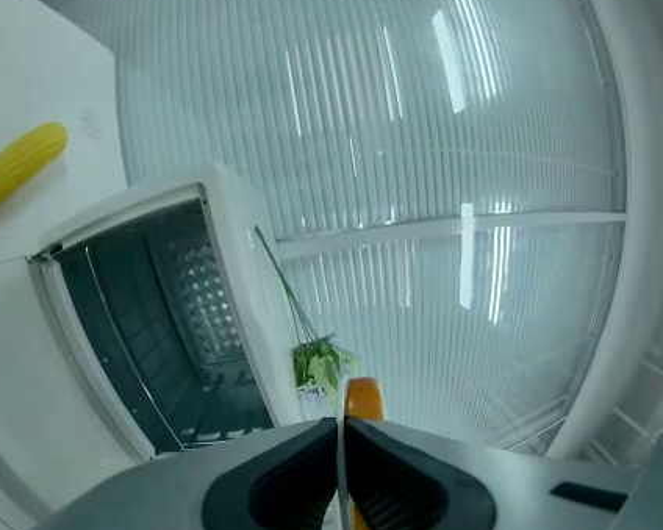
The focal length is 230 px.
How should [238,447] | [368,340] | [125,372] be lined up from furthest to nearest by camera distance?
[368,340]
[125,372]
[238,447]

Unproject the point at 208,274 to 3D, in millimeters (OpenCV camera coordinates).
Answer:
(-263, 15, 474)

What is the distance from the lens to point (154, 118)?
0.427 m

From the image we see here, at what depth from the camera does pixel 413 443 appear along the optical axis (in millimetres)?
67

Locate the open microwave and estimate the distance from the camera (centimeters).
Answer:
(177, 322), 46.8 centimeters

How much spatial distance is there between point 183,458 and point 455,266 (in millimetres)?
664

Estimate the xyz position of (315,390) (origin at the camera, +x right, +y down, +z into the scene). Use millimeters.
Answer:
(-29, 215, 369)

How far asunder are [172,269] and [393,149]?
0.549 metres

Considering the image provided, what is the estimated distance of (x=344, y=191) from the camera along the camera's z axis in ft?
1.700

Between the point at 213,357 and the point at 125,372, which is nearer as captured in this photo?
the point at 125,372

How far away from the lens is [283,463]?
0.187 ft

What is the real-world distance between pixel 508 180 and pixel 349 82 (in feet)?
1.582

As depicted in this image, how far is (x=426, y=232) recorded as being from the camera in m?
0.557

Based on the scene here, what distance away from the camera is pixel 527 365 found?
0.747 meters

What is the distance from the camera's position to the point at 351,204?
52.6 cm

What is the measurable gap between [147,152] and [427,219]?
0.668 m

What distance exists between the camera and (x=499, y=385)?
0.746 metres

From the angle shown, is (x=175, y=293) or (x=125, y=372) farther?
(x=175, y=293)
